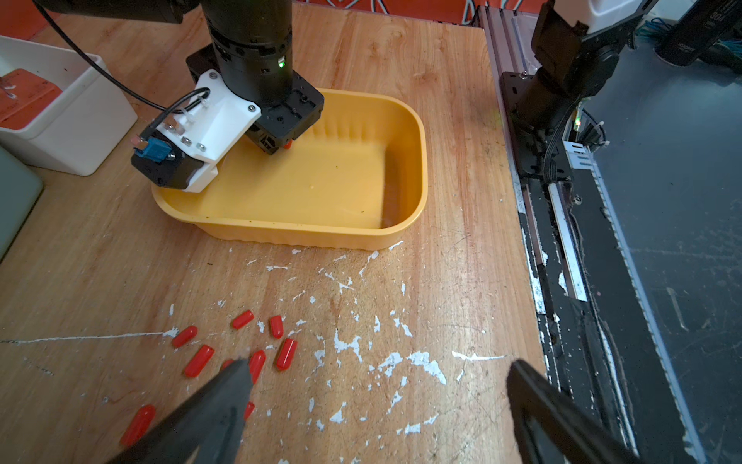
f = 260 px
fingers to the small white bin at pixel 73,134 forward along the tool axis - 21 centimetres.
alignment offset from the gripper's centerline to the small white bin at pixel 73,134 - Left by 31 centimetres, up by 4 centimetres.
